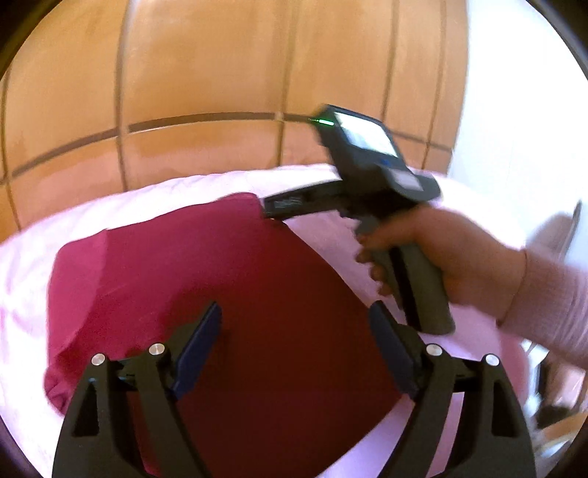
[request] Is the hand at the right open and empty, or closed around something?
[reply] The hand is closed around something.
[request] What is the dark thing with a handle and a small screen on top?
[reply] A handheld device, possibly a scanner
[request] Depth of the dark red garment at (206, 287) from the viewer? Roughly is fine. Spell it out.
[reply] Seventeen centimetres
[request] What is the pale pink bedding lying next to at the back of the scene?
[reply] The pale pink bedding is next to an orange-brown panelled headboard.
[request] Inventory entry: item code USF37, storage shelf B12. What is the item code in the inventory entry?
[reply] USF37
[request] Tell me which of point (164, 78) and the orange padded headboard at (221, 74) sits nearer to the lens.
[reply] Point (164, 78)
